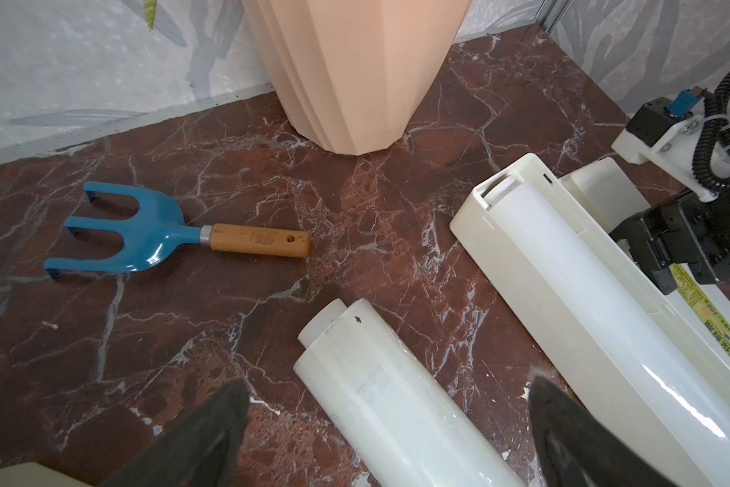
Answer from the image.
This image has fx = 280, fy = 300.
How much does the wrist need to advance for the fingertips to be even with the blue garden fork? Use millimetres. 144 mm.
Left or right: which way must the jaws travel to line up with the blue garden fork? Left.
